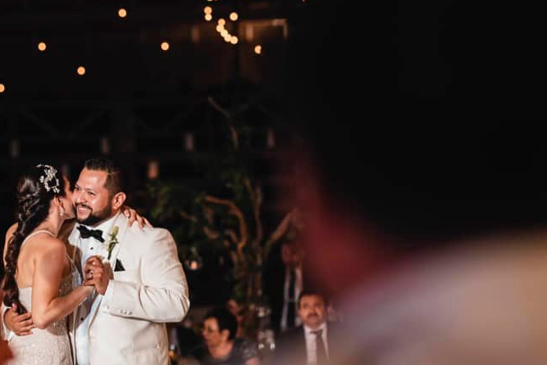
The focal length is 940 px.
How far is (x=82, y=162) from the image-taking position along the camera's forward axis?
8.10m

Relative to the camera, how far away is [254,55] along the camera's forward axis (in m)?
8.05

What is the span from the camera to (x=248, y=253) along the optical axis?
602cm

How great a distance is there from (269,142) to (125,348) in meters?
5.38

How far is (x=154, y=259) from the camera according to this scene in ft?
9.09

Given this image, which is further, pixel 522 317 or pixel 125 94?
pixel 125 94

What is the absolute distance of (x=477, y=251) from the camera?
4.81ft

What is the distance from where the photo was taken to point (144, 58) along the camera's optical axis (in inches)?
323

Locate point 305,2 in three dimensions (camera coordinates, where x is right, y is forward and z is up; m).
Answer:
(0.05, 1.50, 0.29)

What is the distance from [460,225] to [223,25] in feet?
22.7

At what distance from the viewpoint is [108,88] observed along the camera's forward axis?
8.13m

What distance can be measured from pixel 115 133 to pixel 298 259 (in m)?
2.70

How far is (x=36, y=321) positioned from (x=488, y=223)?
4.81 ft

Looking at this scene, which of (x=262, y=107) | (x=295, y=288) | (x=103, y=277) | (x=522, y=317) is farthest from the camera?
(x=262, y=107)

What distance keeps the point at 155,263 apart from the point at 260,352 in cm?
202

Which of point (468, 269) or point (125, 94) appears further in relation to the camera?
point (125, 94)

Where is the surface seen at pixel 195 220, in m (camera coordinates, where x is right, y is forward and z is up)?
(-0.50, 6.06, -0.24)

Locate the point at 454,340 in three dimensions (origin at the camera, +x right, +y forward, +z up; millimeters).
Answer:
(268, 1422, -235)

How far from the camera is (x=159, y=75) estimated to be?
817cm

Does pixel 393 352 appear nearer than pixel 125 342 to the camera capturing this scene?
Yes

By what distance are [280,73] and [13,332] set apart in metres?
1.48

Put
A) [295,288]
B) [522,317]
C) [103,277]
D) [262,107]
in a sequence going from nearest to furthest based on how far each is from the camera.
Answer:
[522,317], [103,277], [295,288], [262,107]

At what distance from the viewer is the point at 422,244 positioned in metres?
1.49
